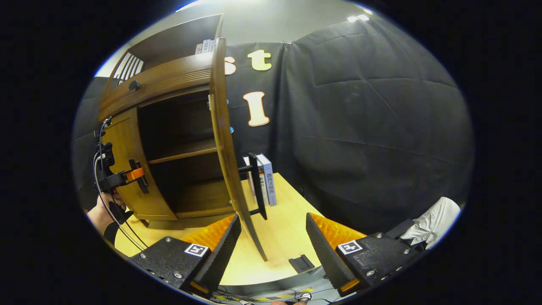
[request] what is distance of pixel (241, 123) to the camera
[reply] Estimated at 919 mm.
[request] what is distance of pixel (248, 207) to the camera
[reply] Estimated at 545 mm.
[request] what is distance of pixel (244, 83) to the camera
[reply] Estimated at 856 mm.
